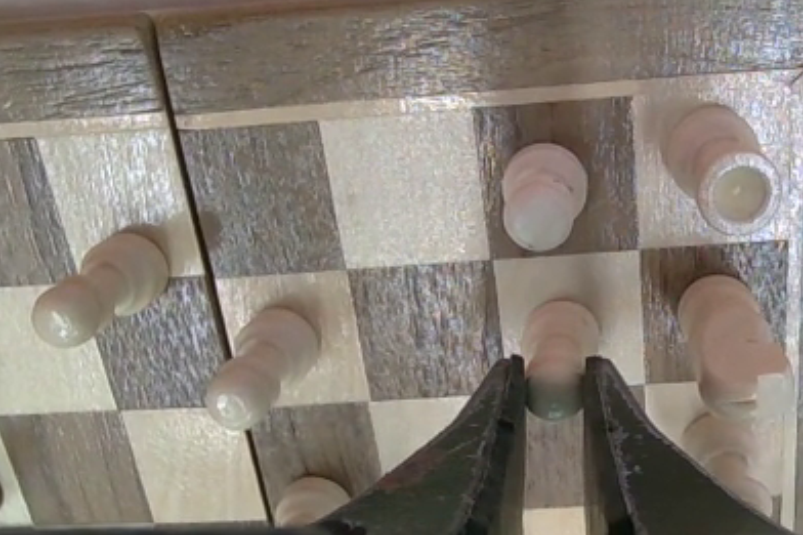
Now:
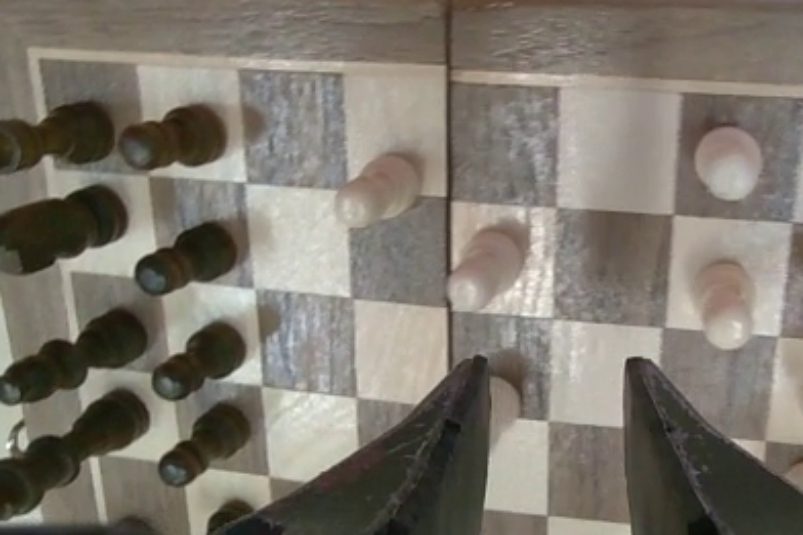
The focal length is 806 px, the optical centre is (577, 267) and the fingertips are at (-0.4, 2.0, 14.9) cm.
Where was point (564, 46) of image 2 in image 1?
[314, 67]
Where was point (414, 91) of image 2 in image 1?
[133, 148]
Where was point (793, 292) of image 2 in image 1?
[654, 329]
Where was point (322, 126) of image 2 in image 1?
[26, 206]
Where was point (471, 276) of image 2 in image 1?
[241, 378]
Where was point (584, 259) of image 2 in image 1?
[394, 325]
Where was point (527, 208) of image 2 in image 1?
[310, 274]
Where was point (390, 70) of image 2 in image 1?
[95, 126]
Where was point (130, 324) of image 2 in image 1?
out of view
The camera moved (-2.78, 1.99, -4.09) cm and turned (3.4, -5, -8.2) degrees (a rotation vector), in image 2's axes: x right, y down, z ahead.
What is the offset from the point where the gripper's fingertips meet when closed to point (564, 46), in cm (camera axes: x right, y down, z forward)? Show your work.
Same point in image 1: (314, 67)
Lens distortion: small
Corrected for the turn = (314, 67) rotated by (-3.4, 5, 8.2) degrees = (419, 92)
Shift in x = 419 - 564 = -145 px
Pixels from centre = 419 - 577 = -158 px
Depth = (focal length * move right - pixels from centre * move ahead) / shift = (806 * (-2.78) - (-158) * (-4.09)) / (-145) = (-2240.68 - 646.22) / (-145) = -2886.9 / (-145) = 19.9 cm
Right of the camera = (x - centre x) * depth / focal length = (564 - 577) * 19.9 / 806 = -0.3 cm
Down from the camera = (y - centre y) * depth / focal length = (46 - 267) * 19.9 / 806 = -5.5 cm
From the fingertips = (right, down, depth) - fingertips = (-0.3, -5.5, 19.9) - (-0.4, 2.0, 14.9) = (0.1, -7.5, 5.0) cm
Is that point where the fingertips would close? no
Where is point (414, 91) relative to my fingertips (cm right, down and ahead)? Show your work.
Same point in image 1: (133, 148)
Lens distortion: small
Corrected for the turn = (133, 148) rotated by (-3.4, 5, 8.2) degrees = (241, 146)
Shift in x = 241 - 414 = -173 px
Pixels from centre = 241 - 577 = -336 px
Depth = (focal length * move right - pixels from centre * move ahead) / shift = (806 * (-2.78) - (-336) * (-4.09)) / (-173) = (-2240.68 - 1374.24) / (-173) = -3614.92 / (-173) = 20.9 cm
Right of the camera = (x - centre x) * depth / focal length = (414 - 577) * 20.9 / 806 = -4.2 cm
Down from the camera = (y - centre y) * depth / focal length = (91 - 267) * 20.9 / 806 = -4.6 cm
From the fingertips = (right, down, depth) - fingertips = (-4.2, -4.6, 20.9) - (-0.4, 2.0, 14.9) = (-3.8, -6.6, 6.0) cm
Is that point where the fingertips would close? no
